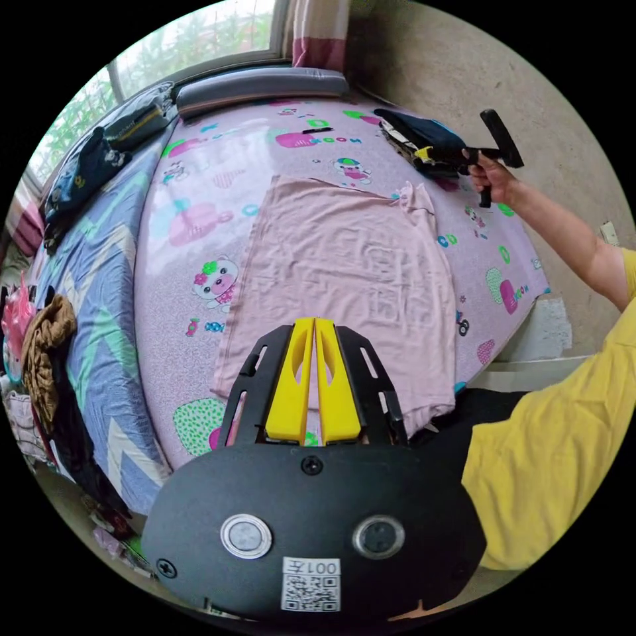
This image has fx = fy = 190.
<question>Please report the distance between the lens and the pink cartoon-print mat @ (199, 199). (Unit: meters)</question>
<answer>Approx. 0.409 meters</answer>
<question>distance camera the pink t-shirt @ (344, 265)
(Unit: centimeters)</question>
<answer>Approx. 42.4 centimeters</answer>
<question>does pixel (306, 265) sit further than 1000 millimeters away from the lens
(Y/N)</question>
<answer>N</answer>
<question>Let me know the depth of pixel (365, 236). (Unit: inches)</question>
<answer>Approx. 17.6 inches</answer>
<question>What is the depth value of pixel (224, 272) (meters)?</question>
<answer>Approx. 0.383 meters</answer>
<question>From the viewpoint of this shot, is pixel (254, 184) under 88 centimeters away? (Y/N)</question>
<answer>Y</answer>
